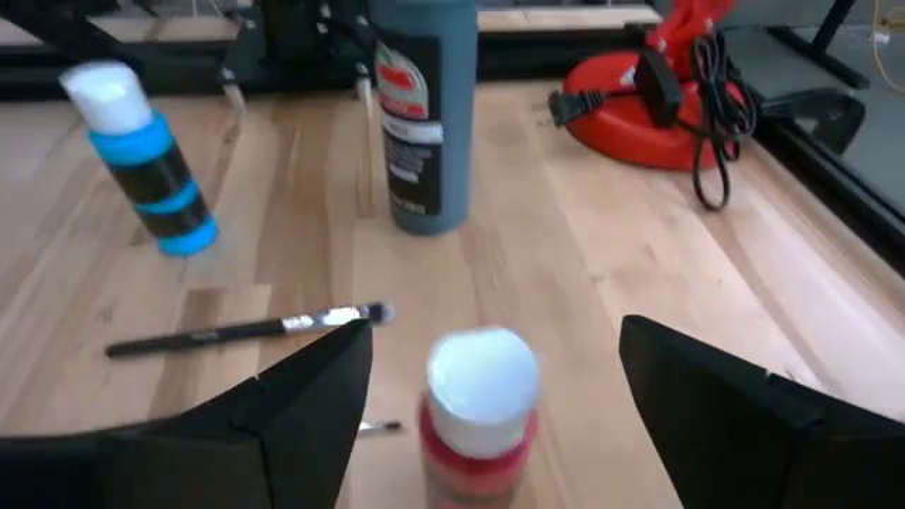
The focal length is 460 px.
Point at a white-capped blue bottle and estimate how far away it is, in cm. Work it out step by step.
Position in the image: (130, 135)
Edge pixels: (111, 175), (171, 137)
Size in pixels = √((171 - 111)² + (175 - 137)²) = 71 px
Actual size ≈ 3.4 cm
Distance = focal length · actual size / size in pixels = 460 · 3.4 / 71 = 22.0 cm
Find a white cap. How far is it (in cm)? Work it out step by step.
Position in the image: (482, 365)
Edge pixels: (481, 330), (486, 457)
Size in pixels = √((486 - 481)² + (457 - 330)²) = 127 px
Actual size ≈ 3.1 cm
Distance = focal length · actual size / size in pixels = 460 · 3.1 / 127 = 11.2 cm
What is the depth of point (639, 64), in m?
0.340
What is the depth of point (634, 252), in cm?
27.7
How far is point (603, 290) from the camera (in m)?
0.256
